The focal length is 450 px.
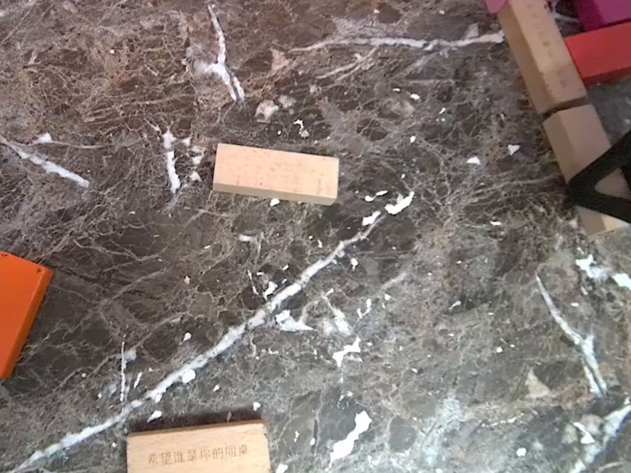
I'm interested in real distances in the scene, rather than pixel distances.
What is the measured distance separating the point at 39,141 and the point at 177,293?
0.128 meters

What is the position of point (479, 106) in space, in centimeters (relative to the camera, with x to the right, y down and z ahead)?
(10.4, -8.1, 33.5)

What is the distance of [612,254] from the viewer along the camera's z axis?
329 mm

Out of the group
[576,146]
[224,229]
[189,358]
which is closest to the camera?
[189,358]

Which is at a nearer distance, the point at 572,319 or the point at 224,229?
the point at 224,229

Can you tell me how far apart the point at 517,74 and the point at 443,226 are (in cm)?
12.0

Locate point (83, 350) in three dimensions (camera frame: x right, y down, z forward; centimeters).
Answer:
(-13.3, 6.1, 23.7)

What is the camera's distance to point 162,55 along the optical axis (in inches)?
11.49

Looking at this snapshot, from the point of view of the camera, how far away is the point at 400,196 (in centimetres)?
30.6

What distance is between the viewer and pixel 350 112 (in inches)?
12.31

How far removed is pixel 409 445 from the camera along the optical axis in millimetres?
269

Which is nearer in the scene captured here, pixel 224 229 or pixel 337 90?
pixel 224 229

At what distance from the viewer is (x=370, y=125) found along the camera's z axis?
314 millimetres

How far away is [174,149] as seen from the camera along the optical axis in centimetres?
27.8

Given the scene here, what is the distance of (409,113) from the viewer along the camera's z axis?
32.2cm

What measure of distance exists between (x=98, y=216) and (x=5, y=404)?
0.114 metres

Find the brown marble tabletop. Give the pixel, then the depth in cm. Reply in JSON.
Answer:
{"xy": [352, 343], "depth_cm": 27.6}

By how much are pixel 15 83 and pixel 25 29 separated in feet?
0.127

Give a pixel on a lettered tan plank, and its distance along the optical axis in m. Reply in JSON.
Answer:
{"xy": [196, 453], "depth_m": 0.227}
